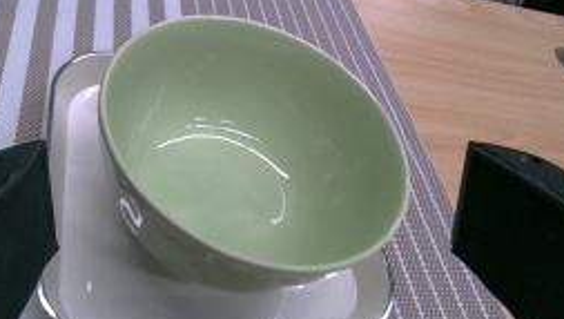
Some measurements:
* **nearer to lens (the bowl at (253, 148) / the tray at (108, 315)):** The tray
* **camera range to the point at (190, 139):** 23.4 cm
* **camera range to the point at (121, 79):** 17.8 cm
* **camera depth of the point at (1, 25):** 24.7 cm
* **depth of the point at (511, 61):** 44.6 cm
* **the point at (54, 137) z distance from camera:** 21.0 cm
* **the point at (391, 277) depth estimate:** 22.5 cm
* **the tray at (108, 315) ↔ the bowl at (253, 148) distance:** 10.6 cm
